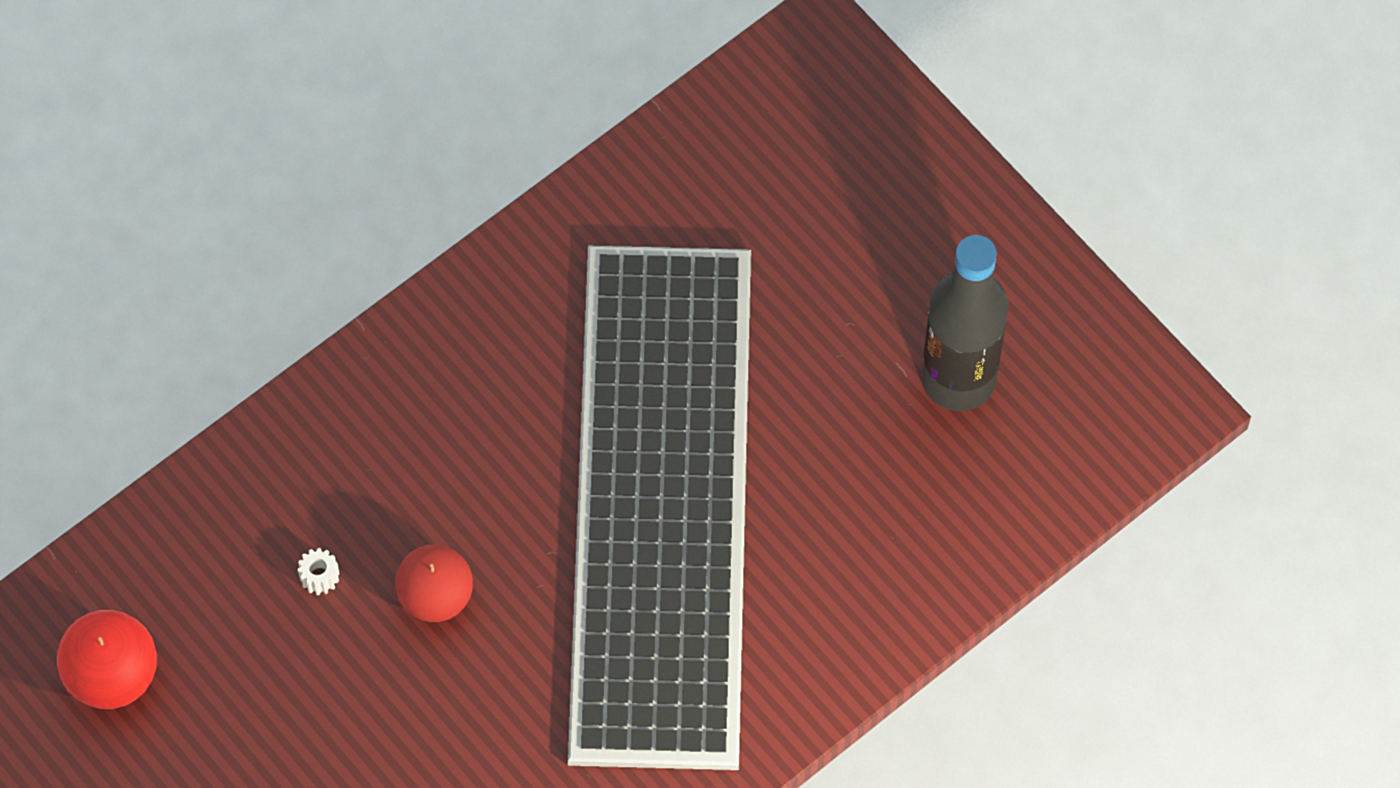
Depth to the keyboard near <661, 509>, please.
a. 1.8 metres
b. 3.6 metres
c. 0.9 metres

b

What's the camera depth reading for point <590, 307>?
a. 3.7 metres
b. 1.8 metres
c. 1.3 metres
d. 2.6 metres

a

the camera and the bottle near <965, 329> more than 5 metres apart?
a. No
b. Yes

a

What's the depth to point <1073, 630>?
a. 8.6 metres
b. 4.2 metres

b

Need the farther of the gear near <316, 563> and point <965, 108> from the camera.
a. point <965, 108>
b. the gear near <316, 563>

a

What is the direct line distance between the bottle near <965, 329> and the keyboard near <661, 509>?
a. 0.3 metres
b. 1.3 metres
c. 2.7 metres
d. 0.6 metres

a

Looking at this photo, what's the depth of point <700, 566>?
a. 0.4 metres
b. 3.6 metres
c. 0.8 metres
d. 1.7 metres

b

